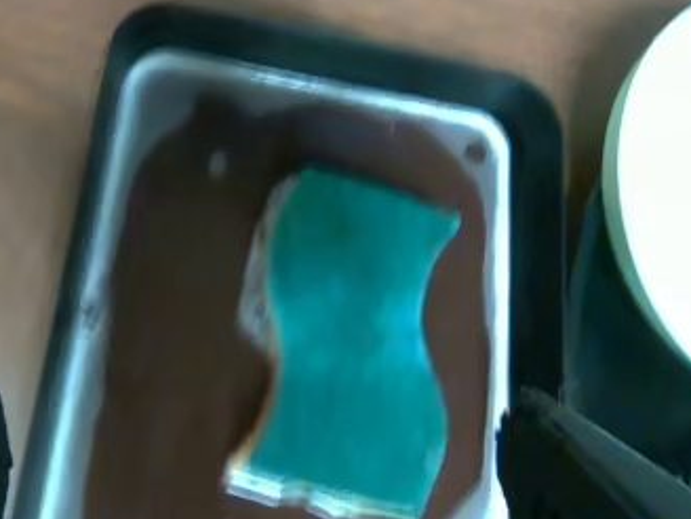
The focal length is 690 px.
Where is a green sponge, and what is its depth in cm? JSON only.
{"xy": [342, 454], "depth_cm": 24.2}
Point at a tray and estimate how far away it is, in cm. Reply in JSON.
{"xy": [188, 51], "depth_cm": 28.7}
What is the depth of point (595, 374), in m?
0.29
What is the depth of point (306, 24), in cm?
31.7
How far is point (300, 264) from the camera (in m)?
0.26
